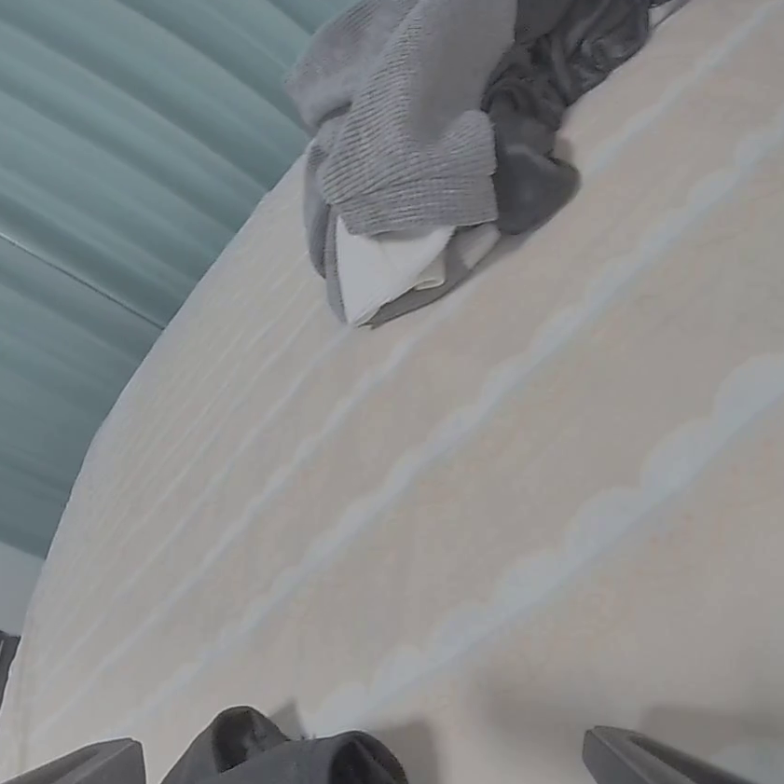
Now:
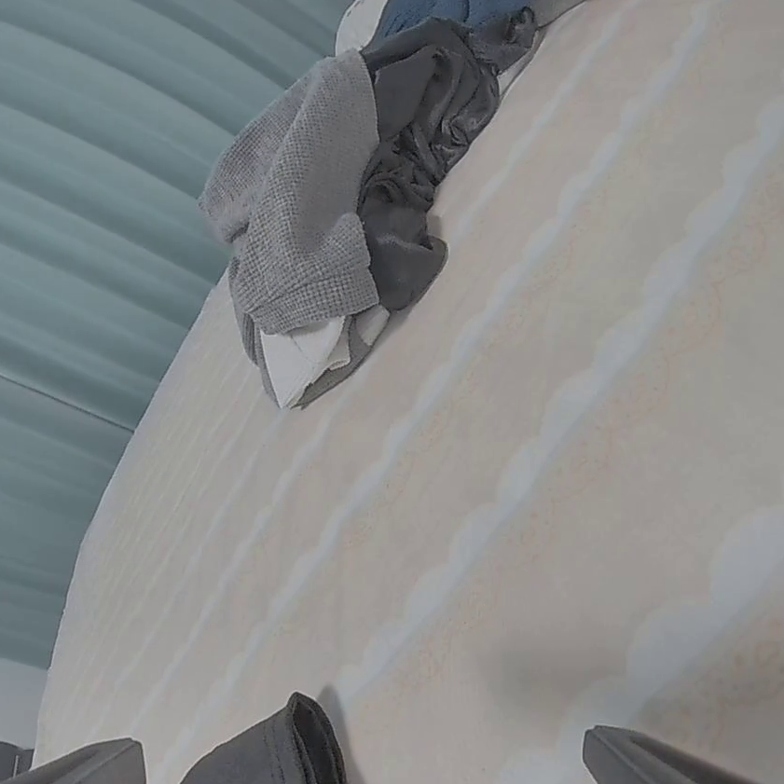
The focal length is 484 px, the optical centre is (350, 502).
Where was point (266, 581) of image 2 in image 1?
[305, 519]
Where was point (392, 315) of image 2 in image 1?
[504, 239]
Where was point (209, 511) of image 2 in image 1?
[241, 426]
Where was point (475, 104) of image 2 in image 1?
[624, 32]
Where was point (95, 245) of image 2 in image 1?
[148, 132]
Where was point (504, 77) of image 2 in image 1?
[657, 12]
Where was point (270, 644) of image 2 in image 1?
[304, 595]
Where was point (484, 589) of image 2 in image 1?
[610, 593]
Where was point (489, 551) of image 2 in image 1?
[623, 547]
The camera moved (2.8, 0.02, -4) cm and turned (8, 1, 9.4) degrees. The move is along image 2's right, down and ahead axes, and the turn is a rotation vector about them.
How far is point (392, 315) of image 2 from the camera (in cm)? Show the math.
Same point in image 1: (504, 239)
Lens distortion: too large to triangulate
Estimated depth ≈ 28.1 cm
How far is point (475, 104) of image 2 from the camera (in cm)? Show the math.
Same point in image 1: (624, 32)
Lens distortion: too large to triangulate
Estimated depth ≈ 27.5 cm
